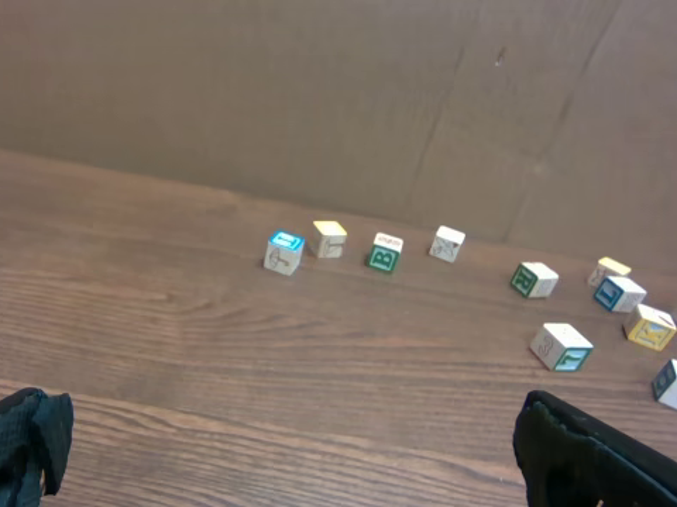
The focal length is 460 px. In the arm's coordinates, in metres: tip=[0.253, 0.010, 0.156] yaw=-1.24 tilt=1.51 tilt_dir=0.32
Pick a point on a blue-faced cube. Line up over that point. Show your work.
Blue-faced cube: at (560, 345)
Where the gripper would land: below the image
Gap right in the image ≈ 0.277 m
Gap up in the image ≈ 0.239 m
Image right, in the arm's axes = (cos(yaw), sin(yaw)) = (cos(-1.24), sin(-1.24)) = (0.325, -0.946)
Image up, in the arm's axes = (-sin(yaw), cos(yaw)) = (0.946, 0.325)
Move = gap right × image right + gap up × image up = 0.277 × (0.325, -0.946) + 0.239 × (0.946, 0.325) = (0.316, -0.184) m
New position = tip + move = (0.253, 0.010) + (0.316, -0.184) = (0.569, -0.174) m
Distance to move = √(0.316² + (-0.184)²) = 0.366 m
Lined up before moving (within 0.02 m)? 0.366 ≥ 0.02, so no
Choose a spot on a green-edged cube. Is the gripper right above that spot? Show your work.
Green-edged cube: at (388, 244)
Where the gripper would land: below the image
Gap right in the image ≈ 0.148 m
Gap up in the image ≈ 0.371 m
Image right, in the arm's axes = (cos(yaw), sin(yaw)) = (cos(-1.24), sin(-1.24)) = (0.325, -0.946)
Image up, in the arm's axes = (-sin(yaw), cos(yaw)) = (0.946, 0.325)
Move = gap right × image right + gap up × image up = 0.148 × (0.325, -0.946) + 0.371 × (0.946, 0.325) = (0.399, -0.019) m
New position = tip + move = (0.253, 0.010) + (0.399, -0.019) = (0.652, -0.009) m
Distance to move = √(0.399² + (-0.019)²) = 0.399 m
Lined up (within 0.02 m)? 0.399 ≥ 0.02, so no
